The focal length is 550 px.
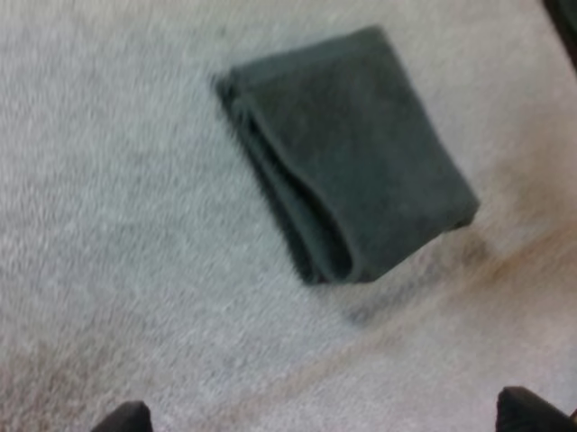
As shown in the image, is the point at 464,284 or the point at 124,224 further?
the point at 464,284

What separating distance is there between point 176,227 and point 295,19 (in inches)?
6.28

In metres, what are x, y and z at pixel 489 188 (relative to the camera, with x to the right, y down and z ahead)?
(0.139, -0.027, 0.403)

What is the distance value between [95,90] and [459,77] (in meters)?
0.278

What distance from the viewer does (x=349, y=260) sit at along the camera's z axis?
0.288 meters

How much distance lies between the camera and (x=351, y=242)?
11.63 inches

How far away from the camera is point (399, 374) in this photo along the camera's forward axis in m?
0.309

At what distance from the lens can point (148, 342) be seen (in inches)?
9.21

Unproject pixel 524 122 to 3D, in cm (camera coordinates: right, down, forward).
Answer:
(18.6, -8.5, 45.7)

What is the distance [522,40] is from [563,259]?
0.204 m

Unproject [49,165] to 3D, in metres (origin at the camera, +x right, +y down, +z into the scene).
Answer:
(-0.104, -0.025, 0.230)

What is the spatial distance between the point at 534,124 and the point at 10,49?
39.5 centimetres

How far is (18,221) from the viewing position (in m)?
0.217

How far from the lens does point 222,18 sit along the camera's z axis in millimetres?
303

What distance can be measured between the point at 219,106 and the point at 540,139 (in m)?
0.303

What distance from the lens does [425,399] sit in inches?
12.44

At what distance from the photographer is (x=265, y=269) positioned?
0.906 feet

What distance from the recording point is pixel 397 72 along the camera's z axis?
0.358 m

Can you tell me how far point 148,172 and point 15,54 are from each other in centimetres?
7.2

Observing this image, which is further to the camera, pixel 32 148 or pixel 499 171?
pixel 499 171
